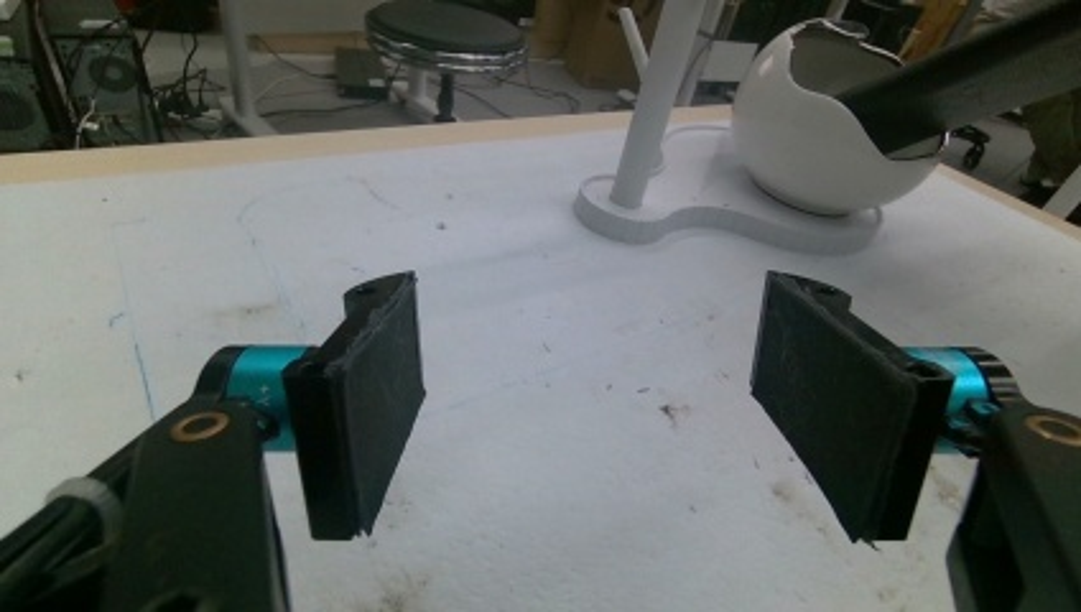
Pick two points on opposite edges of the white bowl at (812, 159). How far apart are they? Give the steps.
Physical size ~ 12.2 cm
Edge pixels: (777, 39), (877, 205)
Size in the image = sqrt((877 - 777)**2 + (205 - 39)**2) = 194 px
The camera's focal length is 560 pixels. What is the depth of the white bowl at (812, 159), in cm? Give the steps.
Depth = focal length * physical size / size in the image = 560 * 12.2 / 194 = 35.2 cm
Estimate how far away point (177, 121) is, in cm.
156.4
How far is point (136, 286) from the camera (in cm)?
22.7
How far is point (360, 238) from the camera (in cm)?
28.2
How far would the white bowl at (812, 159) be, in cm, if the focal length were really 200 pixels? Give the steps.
Depth = focal length * physical size / size in the image = 200 * 12.2 / 194 = 12.6 cm
